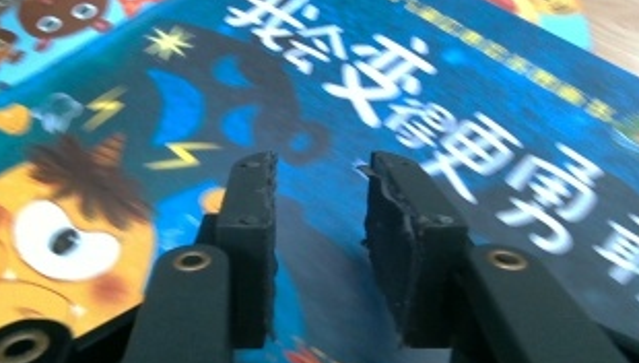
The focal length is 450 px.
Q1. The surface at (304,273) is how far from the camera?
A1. It's about 4.7in away.

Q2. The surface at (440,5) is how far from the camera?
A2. It's about 6.8in away.

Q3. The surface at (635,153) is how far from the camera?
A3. It's about 5.4in away.

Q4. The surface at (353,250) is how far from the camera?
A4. It's about 4.8in away.

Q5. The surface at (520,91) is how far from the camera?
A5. It's about 5.9in away.

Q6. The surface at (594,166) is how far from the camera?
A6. It's about 5.3in away.

